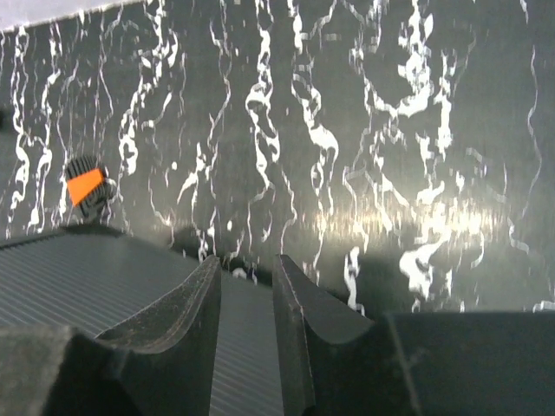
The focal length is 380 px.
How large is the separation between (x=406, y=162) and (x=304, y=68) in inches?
5.09

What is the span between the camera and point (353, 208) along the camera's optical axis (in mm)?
337

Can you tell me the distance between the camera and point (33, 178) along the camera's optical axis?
455 mm

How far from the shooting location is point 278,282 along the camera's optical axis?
0.12 m

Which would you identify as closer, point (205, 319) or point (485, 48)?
point (205, 319)

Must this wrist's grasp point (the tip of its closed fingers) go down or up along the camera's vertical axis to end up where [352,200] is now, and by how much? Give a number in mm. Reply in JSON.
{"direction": "up", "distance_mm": 27}

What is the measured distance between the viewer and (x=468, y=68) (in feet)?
1.04

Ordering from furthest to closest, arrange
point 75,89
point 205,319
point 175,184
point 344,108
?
point 75,89 > point 175,184 > point 344,108 > point 205,319

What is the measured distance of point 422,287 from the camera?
1.036ft

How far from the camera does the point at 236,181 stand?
1.219ft

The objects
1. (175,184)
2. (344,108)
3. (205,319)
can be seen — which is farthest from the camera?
(175,184)

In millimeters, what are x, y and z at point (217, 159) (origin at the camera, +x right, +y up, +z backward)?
(-62, 49, -379)

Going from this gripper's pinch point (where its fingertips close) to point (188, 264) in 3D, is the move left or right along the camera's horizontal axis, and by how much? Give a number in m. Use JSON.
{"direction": "left", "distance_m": 0.074}

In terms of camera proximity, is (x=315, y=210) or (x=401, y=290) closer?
(x=401, y=290)

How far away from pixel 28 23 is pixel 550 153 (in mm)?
599

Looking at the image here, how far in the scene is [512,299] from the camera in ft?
0.97

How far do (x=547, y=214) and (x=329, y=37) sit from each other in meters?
0.23

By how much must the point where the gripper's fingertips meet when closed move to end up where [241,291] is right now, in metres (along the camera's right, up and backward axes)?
(-0.020, -0.053, -0.180)

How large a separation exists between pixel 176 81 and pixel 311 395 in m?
0.40

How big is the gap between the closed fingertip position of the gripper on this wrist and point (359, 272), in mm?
204

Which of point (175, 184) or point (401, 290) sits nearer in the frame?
point (401, 290)

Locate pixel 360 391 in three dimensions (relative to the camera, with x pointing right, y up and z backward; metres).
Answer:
(0.010, -0.022, -0.045)

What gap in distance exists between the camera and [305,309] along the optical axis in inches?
3.41

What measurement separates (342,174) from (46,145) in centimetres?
36.9

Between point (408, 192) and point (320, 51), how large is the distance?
154 millimetres

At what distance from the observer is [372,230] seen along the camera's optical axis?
330mm

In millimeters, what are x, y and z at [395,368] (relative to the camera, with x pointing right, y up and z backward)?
(11, -15, -35)
